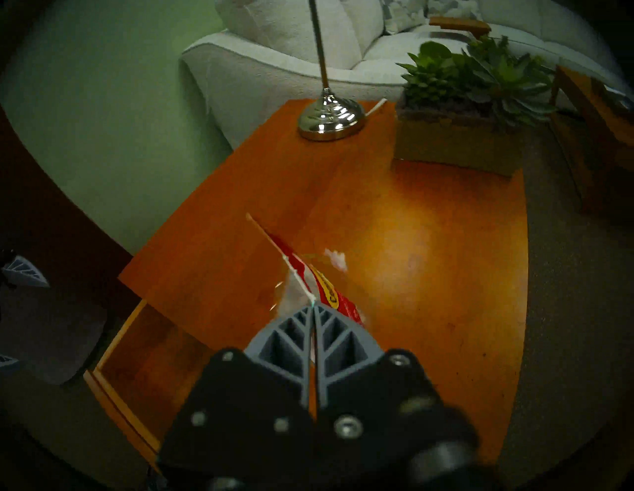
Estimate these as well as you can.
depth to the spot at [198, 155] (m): 0.88
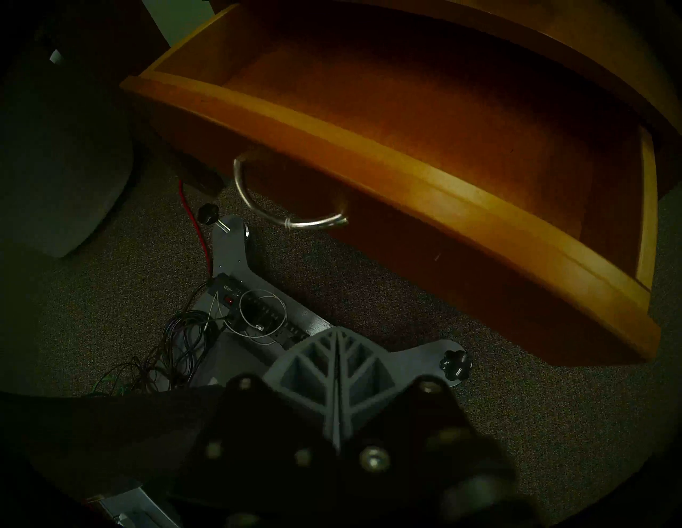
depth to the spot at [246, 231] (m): 0.74
